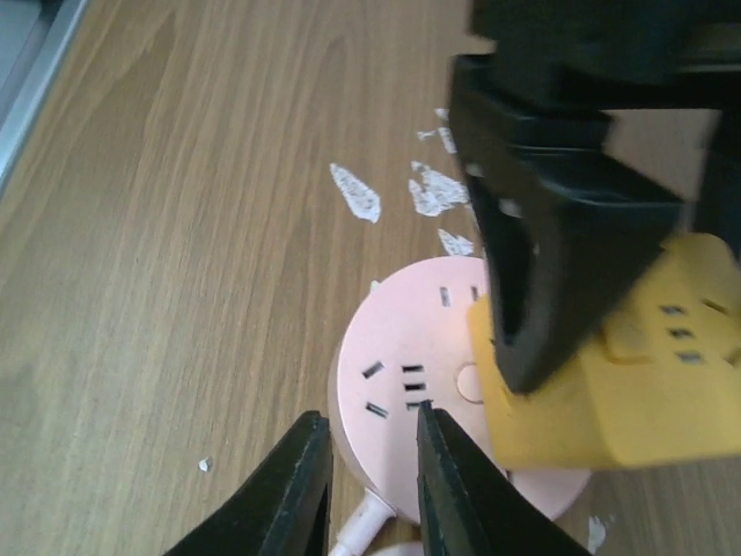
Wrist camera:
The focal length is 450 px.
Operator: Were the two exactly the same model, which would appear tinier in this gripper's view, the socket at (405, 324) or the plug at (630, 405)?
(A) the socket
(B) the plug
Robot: A
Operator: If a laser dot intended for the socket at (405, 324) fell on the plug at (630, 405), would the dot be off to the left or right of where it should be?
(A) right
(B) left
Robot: A
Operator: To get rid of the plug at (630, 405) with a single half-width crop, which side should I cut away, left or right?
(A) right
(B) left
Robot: A
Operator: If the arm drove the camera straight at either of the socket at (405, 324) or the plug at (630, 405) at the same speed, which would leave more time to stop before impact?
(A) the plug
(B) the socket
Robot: B
